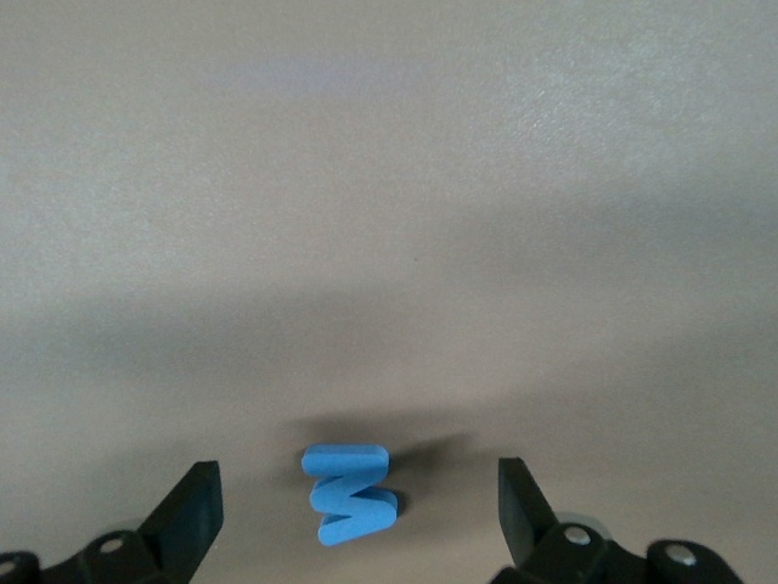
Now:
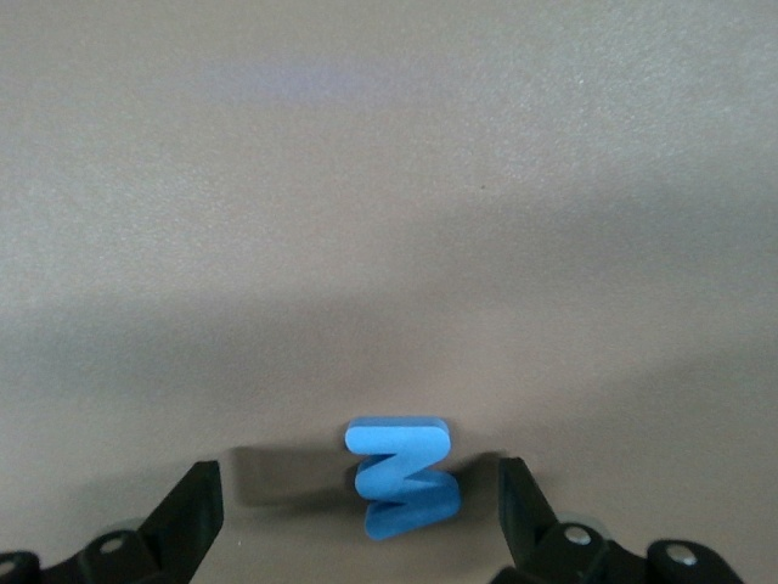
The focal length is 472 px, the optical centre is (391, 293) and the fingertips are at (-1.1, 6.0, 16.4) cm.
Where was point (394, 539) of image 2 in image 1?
[342, 544]
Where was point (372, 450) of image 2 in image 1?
[323, 473]
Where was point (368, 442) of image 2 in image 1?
[320, 466]
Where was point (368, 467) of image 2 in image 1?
[321, 486]
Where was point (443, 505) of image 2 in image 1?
[383, 517]
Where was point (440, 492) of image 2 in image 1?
[381, 507]
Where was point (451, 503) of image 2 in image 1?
[390, 515]
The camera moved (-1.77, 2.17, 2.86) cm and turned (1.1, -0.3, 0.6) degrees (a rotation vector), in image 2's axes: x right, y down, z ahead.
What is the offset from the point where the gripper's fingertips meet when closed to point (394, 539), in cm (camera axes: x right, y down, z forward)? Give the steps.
Same point in image 1: (342, 544)
Lens distortion: small
Corrected for the turn = (342, 544) rotated by (-1.1, 0.3, -0.6) degrees = (347, 556)
Parallax in x = 347 − 394 = -47 px
Pixels from centre = 347 − 391 = -44 px
Depth = (focal length × move right − pixels from centre × move ahead) / parallax = (472 × (-1.77) − (-44) × 2.86) / (-47) = (-835.44 − (-125.84)) / (-47) = -709.6 / (-47) = 15.1 cm
Right of the camera = (x − centre x) × depth / focal length = (394 − 391) × 15.1 / 472 = 0.1 cm
Down from the camera = (y − centre y) × depth / focal length = (539 − 293) × 15.1 / 472 = 7.9 cm
Offset = (right, down, depth) − fingertips = (0.1, 7.9, 15.1) − (-1.1, 6.0, 16.4) = (1.2, 1.9, -1.3) cm
Would the fingertips close on that exact spot? no
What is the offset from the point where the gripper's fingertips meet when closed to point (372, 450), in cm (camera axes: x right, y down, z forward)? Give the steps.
Same point in image 1: (323, 473)
Lens distortion: small
Corrected for the turn = (323, 473) rotated by (-1.1, 0.3, -0.6) degrees = (327, 484)
Parallax in x = 327 − 372 = -45 px
Pixels from centre = 327 − 391 = -64 px
Depth = (focal length × move right − pixels from centre × move ahead) / parallax = (472 × (-1.77) − (-64) × 2.86) / (-45) = (-835.44 − (-183.04)) / (-45) = -652.4 / (-45) = 14.5 cm
Right of the camera = (x − centre x) × depth / focal length = (372 − 391) × 14.5 / 472 = -0.6 cm
Down from the camera = (y − centre y) × depth / focal length = (450 − 293) × 14.5 / 472 = 4.8 cm
Offset = (right, down, depth) − fingertips = (-0.6, 4.8, 14.5) − (-1.1, 6.0, 16.4) = (0.5, -1.2, -1.9) cm
Would the fingertips close on that exact spot? maybe
